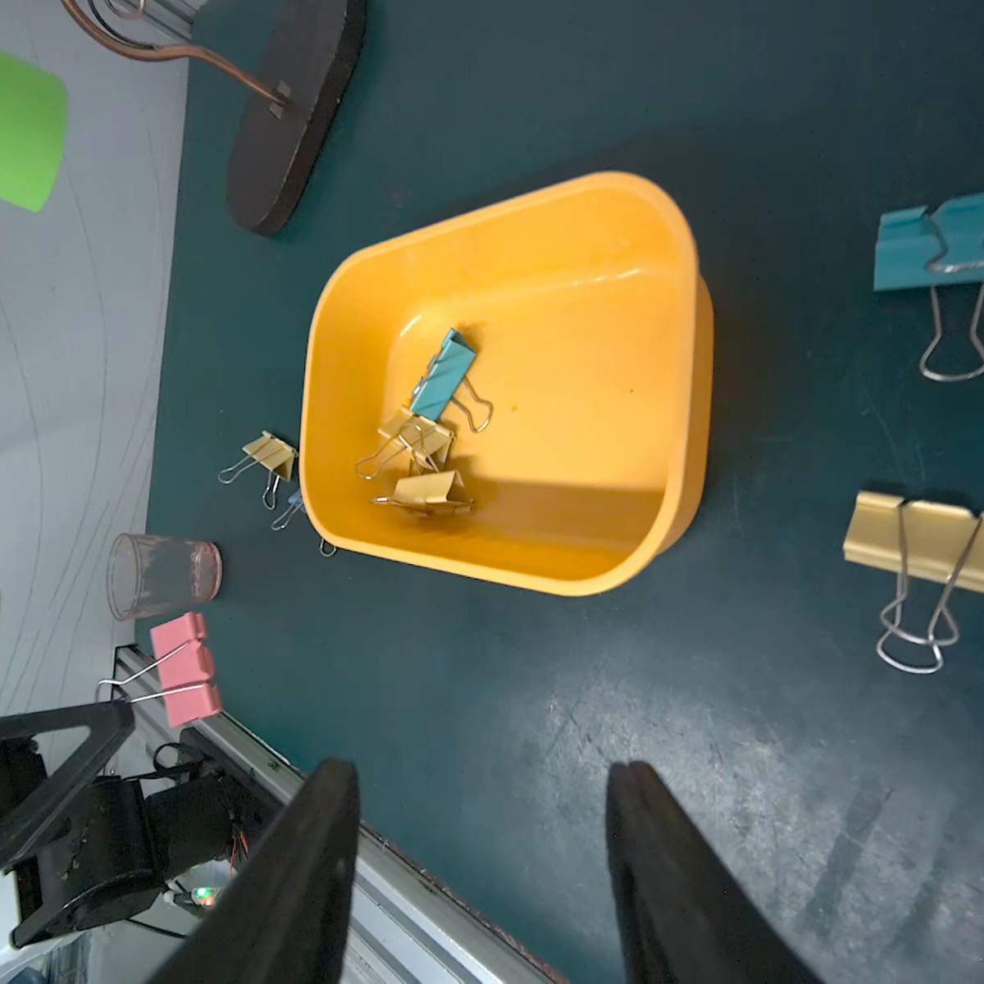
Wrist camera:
Q1. Looking at the image, is the teal clip situated on the gripper's left or right?
A1. left

Q2. Robot, how far forward along the gripper's pointing direction is the teal clip from your fingertips in m? Round it.
A2. 0.27 meters

